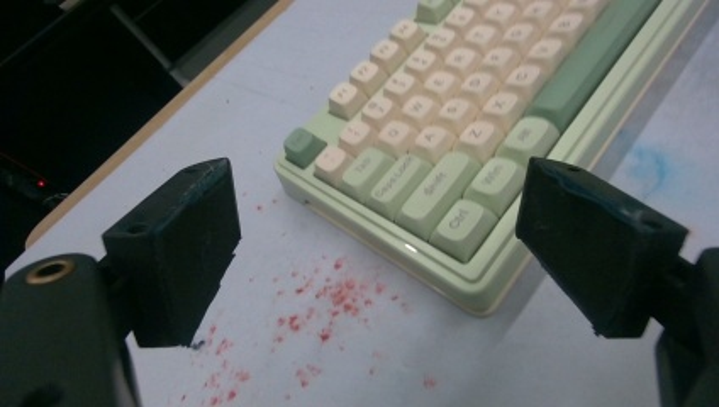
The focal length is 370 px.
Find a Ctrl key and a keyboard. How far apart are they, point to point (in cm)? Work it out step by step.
Ctrl key: at (306, 144), depth ≈ 19.8 cm
Keyboard: at (497, 82), depth ≈ 17.7 cm
Difference across the image ≈ 9.9 cm
Depth difference = 19.8 - 17.7 = 2.1 cm
Total distance = √(difference across the image² + depth difference²) = √(9.9² + 2.1²) = 10.1 cm
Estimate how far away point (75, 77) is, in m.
1.370
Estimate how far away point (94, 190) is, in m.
0.371
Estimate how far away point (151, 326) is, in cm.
7.2
